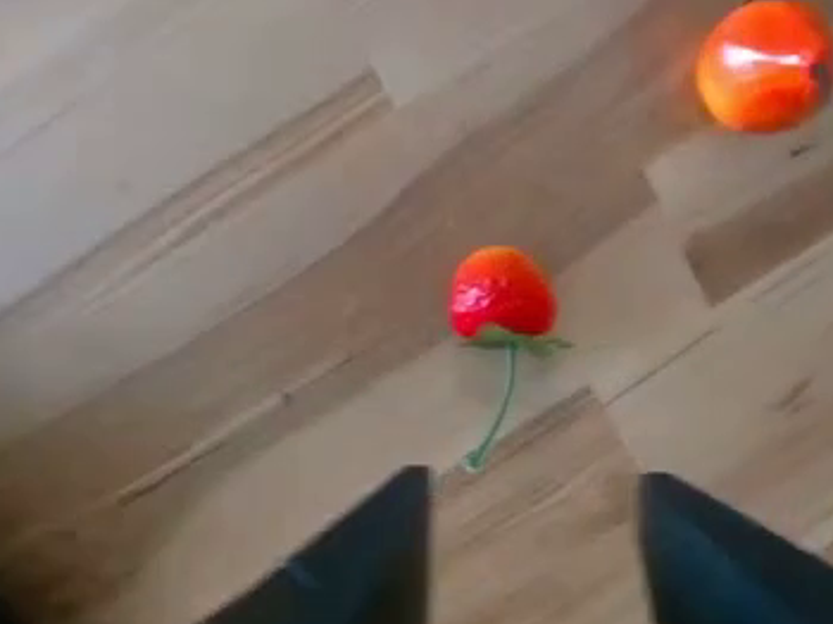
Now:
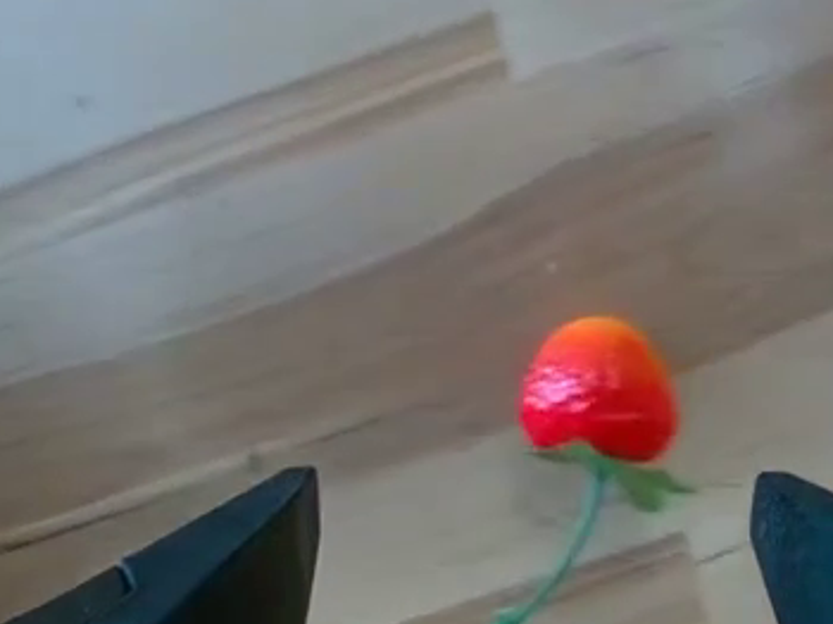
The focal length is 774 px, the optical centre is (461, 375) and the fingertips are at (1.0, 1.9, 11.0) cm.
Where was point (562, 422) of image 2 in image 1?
[477, 316]
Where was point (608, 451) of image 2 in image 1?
[513, 329]
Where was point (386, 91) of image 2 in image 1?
[320, 133]
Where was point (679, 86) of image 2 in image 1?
[507, 85]
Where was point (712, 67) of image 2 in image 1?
[529, 66]
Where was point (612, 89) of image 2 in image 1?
[465, 96]
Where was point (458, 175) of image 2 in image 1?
[377, 175]
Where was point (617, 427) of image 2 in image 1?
[514, 310]
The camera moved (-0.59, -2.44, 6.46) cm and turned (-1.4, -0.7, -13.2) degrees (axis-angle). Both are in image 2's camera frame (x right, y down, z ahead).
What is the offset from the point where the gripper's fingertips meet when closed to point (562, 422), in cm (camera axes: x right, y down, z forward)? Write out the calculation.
Same point in image 1: (477, 316)
Lens distortion: small
With the camera's turn undone = (477, 316) rotated by (1.4, 0.7, 13.2) degrees = (502, 303)
Shift in y = 303 - 422 = -119 px
Pixels from centre = 303 - 375 = -72 px
Depth = (focal length * move down - pixels from centre * move ahead) / shift = (774 * (-2.44) - (-72) * 6.46) / (-119) = (-1888.56 - (-465.12)) / (-119) = -1423.44 / (-119) = 12.0 cm
Right of the camera = (x - centre x) * depth / focal length = (562 - 461) * 12.0 / 774 = 1.6 cm
Down from the camera = (y - centre y) * depth / focal length = (422 - 375) * 12.0 / 774 = 0.7 cm
From the fingertips = (right, down, depth) - fingertips = (1.6, 0.7, 12.0) - (1.0, 1.9, 11.0) = (0.6, -1.2, 1.0) cm
Between the fingers? maybe
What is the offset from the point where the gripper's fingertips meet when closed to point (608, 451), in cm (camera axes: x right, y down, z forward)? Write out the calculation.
Same point in image 1: (513, 329)
Lens distortion: small
With the camera's turn undone = (513, 329) rotated by (1.4, 0.7, 13.2) degrees = (534, 324)
Shift in y = 324 - 451 = -127 px
Pixels from centre = 324 - 375 = -51 px
Depth = (focal length * move down - pixels from centre * move ahead) / shift = (774 * (-2.44) - (-51) * 6.46) / (-127) = (-1888.56 - (-329.46)) / (-127) = -1559.1 / (-127) = 12.3 cm
Right of the camera = (x - centre x) * depth / focal length = (608 - 461) * 12.3 / 774 = 2.3 cm
Down from the camera = (y - centre y) * depth / focal length = (451 - 375) * 12.3 / 774 = 1.2 cm
From the fingertips = (right, down, depth) - fingertips = (2.3, 1.2, 12.3) - (1.0, 1.9, 11.0) = (1.3, -0.7, 1.3) cm
Between the fingers? no
